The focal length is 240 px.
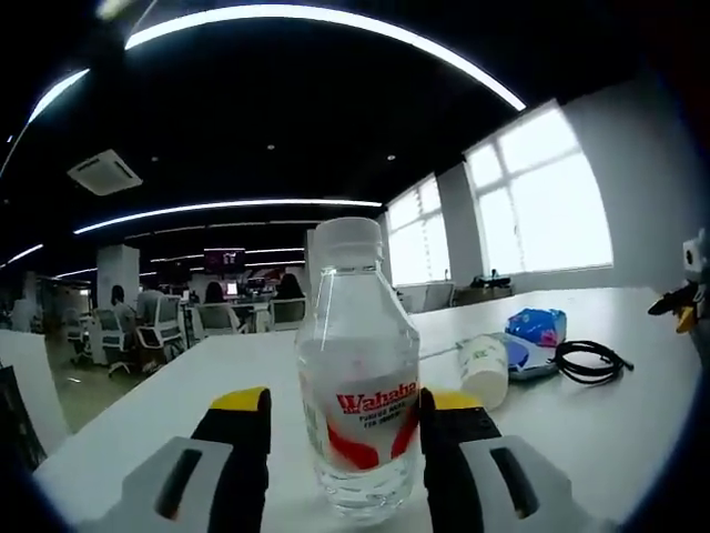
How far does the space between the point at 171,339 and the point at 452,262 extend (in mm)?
3867

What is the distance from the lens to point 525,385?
0.238 m

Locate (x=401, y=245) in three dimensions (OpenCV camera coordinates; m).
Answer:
(0.921, -0.642, 4.547)

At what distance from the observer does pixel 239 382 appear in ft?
1.210

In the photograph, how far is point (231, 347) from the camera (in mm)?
671

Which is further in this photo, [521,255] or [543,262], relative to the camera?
[521,255]

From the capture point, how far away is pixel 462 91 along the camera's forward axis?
182.8cm

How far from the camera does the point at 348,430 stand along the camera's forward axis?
0.272 feet

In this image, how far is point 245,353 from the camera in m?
0.588

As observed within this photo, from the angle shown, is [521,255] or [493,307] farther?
[521,255]

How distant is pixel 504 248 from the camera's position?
2381 millimetres

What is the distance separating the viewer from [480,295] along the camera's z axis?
2.350 meters

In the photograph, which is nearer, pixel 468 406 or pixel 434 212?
pixel 468 406

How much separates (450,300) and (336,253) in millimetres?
2873

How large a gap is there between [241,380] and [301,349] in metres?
0.386

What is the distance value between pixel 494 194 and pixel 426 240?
1.531 metres

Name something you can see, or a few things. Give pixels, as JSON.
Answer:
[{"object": "white table", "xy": [577, 433]}]

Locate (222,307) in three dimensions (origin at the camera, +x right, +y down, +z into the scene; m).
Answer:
(-1.446, 0.312, 2.268)
